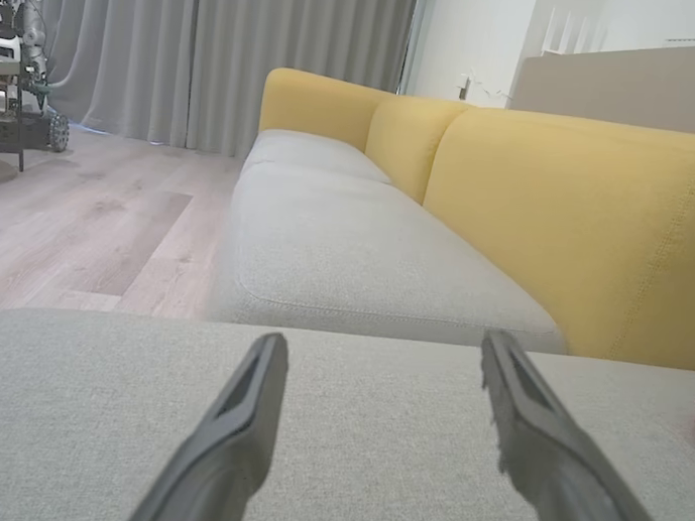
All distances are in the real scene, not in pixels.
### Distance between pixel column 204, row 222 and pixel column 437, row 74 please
1.66 m.

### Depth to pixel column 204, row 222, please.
2.09 m.

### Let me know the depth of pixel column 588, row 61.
1.48 m.

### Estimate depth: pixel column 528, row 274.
1.01 m.

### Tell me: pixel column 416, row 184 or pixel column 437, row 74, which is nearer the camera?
Pixel column 416, row 184.

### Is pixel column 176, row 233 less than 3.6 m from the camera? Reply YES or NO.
YES.

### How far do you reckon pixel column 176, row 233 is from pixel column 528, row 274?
1.34 m.

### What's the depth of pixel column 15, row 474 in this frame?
0.28 m.

